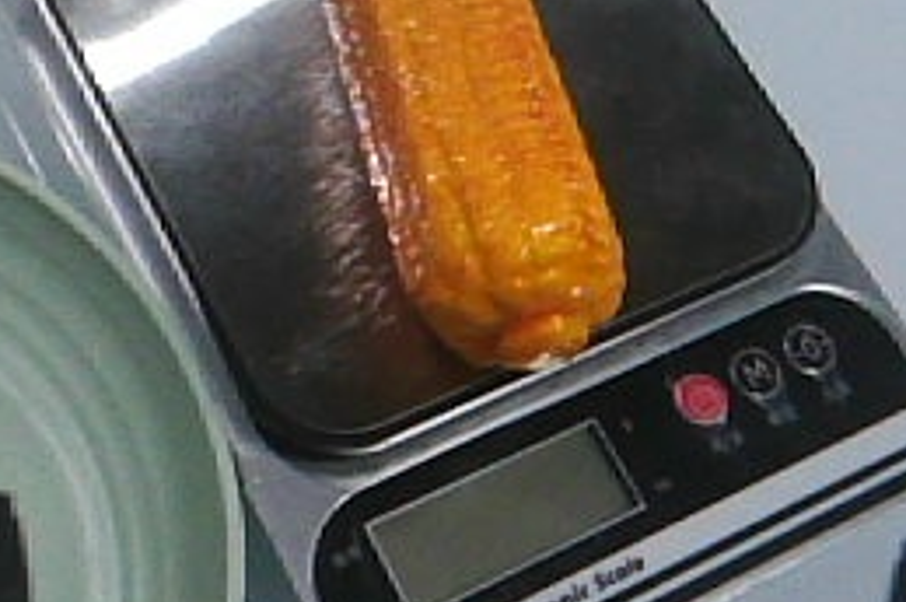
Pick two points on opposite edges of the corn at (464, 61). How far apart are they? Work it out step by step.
Actual size ≈ 4.0 cm
Edge pixels: (352, 100), (544, 35)
Size in the image = √((544 - 352)² + (100 - 35)²) = 203 px
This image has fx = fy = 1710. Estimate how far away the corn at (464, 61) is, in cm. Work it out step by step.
Depth = focal length × actual size / size in the image = 1710 × 4.0 / 203 = 33.7 cm
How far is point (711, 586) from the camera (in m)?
0.341
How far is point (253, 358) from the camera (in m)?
0.325
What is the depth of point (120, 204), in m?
0.347
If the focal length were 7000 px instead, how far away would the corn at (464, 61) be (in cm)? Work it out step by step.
Depth = focal length × actual size / size in the image = 7000 × 4.0 / 203 = 137.9 cm
